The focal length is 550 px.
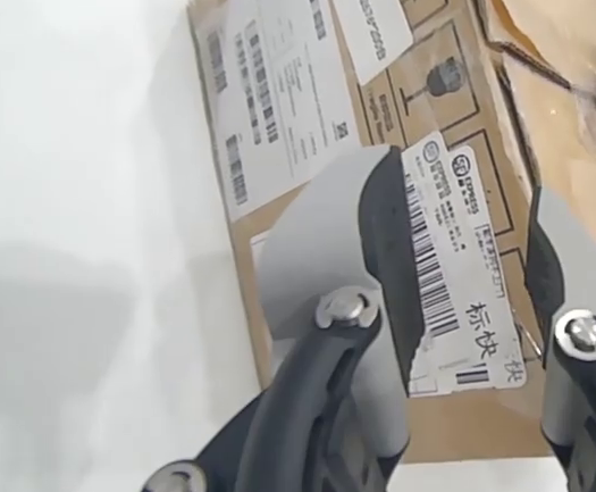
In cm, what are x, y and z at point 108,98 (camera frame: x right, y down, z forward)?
(-8.2, -6.6, 26.7)

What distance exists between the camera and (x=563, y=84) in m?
0.182

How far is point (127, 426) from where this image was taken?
0.786 ft

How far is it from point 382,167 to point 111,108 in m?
0.186

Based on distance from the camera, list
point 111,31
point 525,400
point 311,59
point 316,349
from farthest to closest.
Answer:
1. point 111,31
2. point 311,59
3. point 525,400
4. point 316,349

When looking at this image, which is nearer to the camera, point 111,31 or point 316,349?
point 316,349

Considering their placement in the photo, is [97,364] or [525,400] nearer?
[525,400]

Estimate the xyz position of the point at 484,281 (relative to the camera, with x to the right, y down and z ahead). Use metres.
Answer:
(0.058, 0.012, 0.167)

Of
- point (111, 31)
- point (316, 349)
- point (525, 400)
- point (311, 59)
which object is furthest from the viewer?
point (111, 31)

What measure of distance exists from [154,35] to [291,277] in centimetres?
22.6

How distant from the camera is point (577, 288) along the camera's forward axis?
9.0cm

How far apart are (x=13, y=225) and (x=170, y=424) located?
0.097 metres

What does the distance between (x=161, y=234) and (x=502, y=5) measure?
0.577 feet

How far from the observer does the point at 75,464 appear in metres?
0.227

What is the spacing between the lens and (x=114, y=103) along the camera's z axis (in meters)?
0.267

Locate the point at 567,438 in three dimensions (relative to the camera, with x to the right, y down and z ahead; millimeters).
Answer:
(43, 32, 83)

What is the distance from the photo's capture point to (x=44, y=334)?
0.232 meters

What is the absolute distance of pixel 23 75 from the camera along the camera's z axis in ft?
0.819

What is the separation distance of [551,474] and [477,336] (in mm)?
270

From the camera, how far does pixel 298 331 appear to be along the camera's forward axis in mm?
100

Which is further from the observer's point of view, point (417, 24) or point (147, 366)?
point (147, 366)

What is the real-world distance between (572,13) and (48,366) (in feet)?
0.797

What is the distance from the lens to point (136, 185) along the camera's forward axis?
10.40 inches
